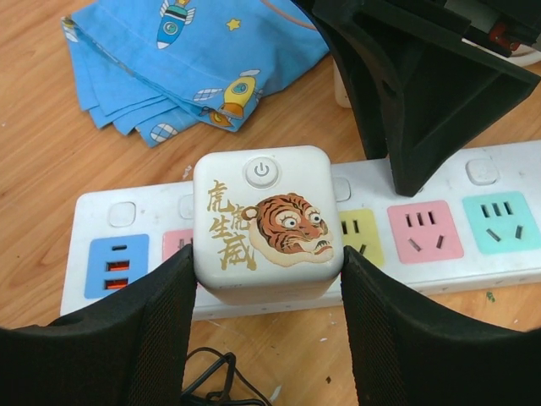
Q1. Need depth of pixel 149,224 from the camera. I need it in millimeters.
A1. 208

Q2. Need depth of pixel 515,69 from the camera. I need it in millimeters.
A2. 144

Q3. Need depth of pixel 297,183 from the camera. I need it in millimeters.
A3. 141

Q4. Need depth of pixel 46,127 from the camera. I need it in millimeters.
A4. 286

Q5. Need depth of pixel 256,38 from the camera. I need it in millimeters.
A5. 278

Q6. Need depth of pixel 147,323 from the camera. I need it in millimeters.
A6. 82

